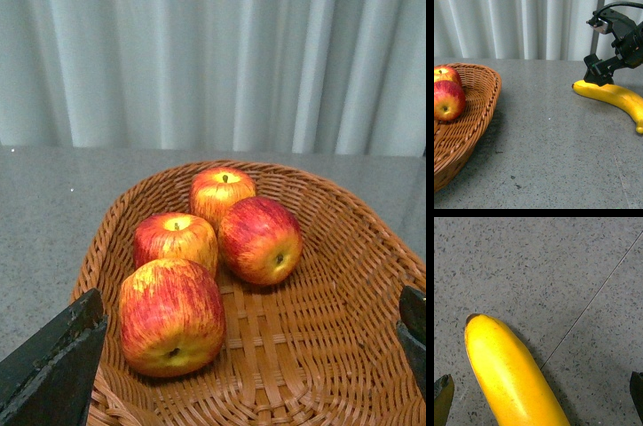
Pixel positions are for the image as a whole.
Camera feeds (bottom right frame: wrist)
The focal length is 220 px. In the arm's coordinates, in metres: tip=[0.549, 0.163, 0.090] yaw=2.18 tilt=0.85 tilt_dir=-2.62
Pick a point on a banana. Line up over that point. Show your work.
Banana: pixel (514, 392)
Spot straight below the gripper: (528, 382)
Gap right in the image ≈ -0.007 m
Gap up in the image ≈ -0.005 m
Image right, in the arm's axes = (cos(yaw), sin(yaw)) = (cos(2.18), sin(2.18)) = (-0.572, 0.820)
Image up, in the arm's axes = (-sin(yaw), cos(yaw)) = (-0.820, -0.572)
Move = gap right · image right + gap up · image up = -0.007 · (-0.572, 0.820) + (-0.005) · (-0.820, -0.572) = (0.008, -0.003) m
Goal = tip + move = (0.549, 0.163) + (0.008, -0.003) = (0.557, 0.160) m
Distance to move = √(0.008² + (-0.003)²) = 0.009 m
Lined up before the move (within 0.02 m)? 0.009 < 0.02, so yes
